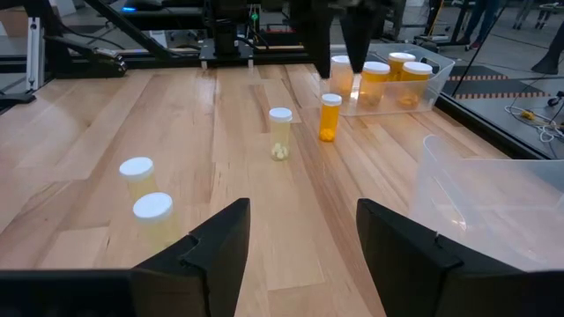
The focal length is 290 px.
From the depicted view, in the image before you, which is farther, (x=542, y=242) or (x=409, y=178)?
(x=409, y=178)

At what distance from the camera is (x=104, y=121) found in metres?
0.446

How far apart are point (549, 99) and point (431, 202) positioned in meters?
3.705

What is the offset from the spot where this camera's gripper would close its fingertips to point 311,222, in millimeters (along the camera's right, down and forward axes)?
(20, 43, 172)

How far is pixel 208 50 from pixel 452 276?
740mm

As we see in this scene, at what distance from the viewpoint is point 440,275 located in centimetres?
6.0

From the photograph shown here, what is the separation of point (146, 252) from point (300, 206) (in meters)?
0.151

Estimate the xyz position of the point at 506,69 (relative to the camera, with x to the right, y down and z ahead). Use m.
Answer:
(2.939, -1.184, 3.680)

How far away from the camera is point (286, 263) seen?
0.794ft

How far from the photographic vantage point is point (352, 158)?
372 millimetres

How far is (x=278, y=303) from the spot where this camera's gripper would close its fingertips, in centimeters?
13.8

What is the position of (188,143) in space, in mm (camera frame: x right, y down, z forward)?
(-129, -23, 398)

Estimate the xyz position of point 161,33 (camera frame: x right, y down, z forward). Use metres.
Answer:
(-0.419, -0.446, 0.997)

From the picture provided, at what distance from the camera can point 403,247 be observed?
0.244 ft

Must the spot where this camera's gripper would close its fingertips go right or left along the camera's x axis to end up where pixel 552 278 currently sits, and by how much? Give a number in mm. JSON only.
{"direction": "right", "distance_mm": 27}

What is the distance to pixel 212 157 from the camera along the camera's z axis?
37.1cm

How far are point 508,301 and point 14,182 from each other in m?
0.439

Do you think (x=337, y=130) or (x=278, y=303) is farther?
(x=337, y=130)

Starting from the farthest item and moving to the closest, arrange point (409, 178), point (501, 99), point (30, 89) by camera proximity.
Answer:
point (501, 99)
point (30, 89)
point (409, 178)

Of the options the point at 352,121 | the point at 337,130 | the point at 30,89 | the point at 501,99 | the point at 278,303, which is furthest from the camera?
the point at 501,99

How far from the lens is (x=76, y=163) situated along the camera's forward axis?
355 millimetres

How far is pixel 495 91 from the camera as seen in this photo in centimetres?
301.7

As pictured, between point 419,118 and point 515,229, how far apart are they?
0.241m

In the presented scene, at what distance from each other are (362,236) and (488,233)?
0.243 meters

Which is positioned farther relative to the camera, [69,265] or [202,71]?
[202,71]

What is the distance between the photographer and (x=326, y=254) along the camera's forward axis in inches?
9.89

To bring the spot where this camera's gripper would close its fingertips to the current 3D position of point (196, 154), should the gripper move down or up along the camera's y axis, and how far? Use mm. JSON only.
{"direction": "up", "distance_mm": 25}
